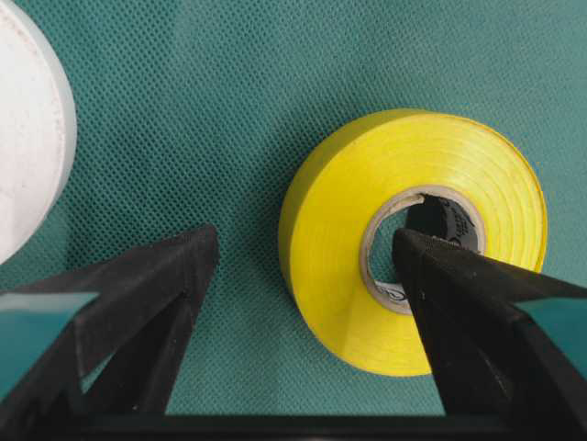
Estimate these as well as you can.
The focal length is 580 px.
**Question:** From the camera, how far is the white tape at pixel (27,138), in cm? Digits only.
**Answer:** 13.0

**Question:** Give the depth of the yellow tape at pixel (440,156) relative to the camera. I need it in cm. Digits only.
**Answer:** 14.7

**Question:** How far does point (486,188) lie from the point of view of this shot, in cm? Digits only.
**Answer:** 15.2

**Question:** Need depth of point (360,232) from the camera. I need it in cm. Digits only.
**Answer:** 14.8

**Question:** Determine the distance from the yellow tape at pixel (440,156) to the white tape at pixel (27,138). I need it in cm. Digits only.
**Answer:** 9.8

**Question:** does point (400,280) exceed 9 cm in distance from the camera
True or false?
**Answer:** True.

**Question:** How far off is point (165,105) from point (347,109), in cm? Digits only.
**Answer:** 5.0

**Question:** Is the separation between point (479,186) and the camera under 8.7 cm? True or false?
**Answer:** False.

